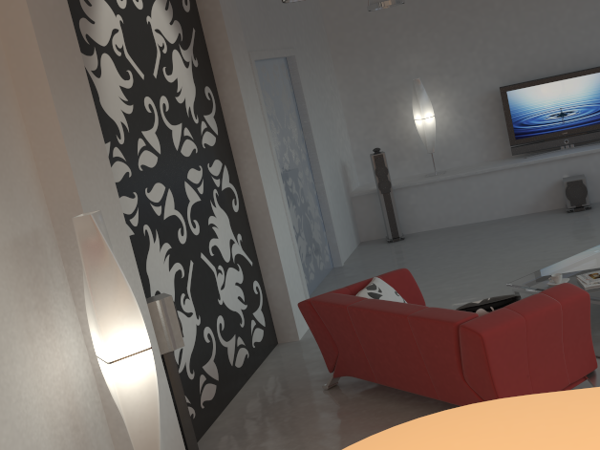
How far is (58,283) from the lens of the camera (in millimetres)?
4538

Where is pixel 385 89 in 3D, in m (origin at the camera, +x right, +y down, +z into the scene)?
(1.12, -1.78, 11.03)

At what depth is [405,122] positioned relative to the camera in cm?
1106

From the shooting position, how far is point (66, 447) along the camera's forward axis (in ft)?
14.3

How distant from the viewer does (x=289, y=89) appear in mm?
9371

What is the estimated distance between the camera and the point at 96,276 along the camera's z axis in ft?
13.8

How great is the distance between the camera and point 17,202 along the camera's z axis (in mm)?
4319

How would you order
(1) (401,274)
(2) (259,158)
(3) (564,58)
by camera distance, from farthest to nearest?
1. (3) (564,58)
2. (2) (259,158)
3. (1) (401,274)

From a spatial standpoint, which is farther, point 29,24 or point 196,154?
point 196,154

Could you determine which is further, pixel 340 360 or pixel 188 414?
pixel 340 360

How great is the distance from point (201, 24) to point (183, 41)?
0.46 m

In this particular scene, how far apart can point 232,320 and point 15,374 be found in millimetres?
2659

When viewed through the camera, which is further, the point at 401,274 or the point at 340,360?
the point at 401,274

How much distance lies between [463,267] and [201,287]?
3.33 m

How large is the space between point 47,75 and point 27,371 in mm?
1493

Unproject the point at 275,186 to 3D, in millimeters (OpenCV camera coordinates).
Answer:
(-213, -338, 7493)

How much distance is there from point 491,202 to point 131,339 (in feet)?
22.9

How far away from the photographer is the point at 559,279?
20.6ft

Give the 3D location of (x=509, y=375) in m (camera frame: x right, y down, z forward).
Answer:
(1.15, 0.83, 4.61)

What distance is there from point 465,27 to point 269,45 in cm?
313

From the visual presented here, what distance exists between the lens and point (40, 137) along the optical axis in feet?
14.7

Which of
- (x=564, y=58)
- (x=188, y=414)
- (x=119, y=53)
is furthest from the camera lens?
(x=564, y=58)

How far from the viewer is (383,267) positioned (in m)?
9.29
